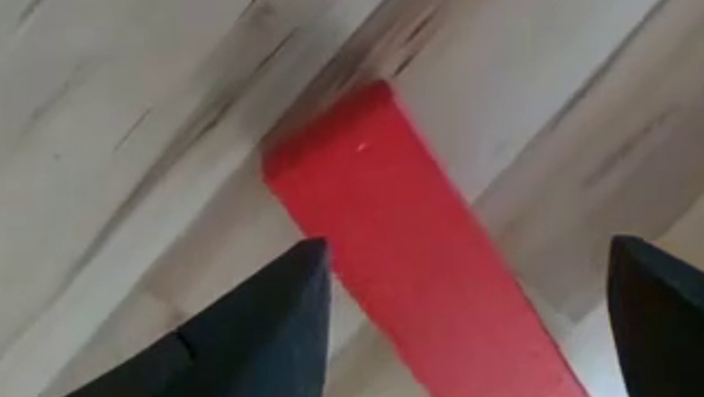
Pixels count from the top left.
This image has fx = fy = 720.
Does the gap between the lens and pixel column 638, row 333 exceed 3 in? Yep.
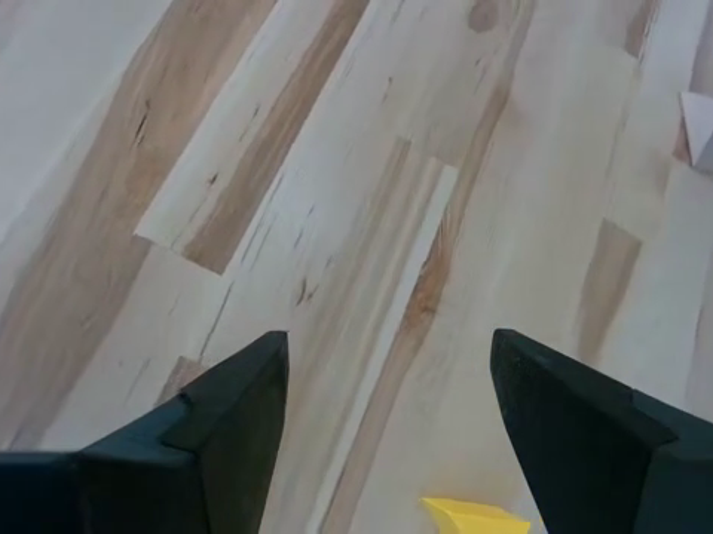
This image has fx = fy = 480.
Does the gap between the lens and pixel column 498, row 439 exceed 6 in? Yep.
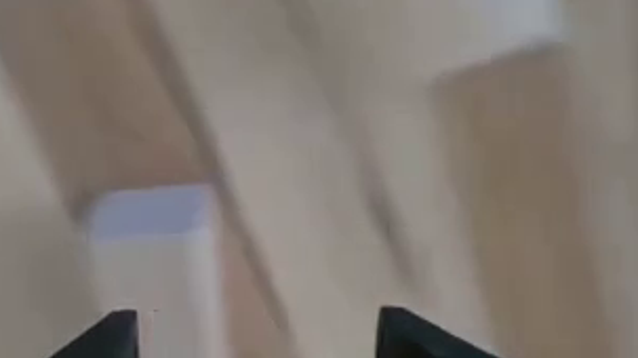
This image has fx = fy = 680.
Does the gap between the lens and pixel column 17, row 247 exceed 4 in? Yep.
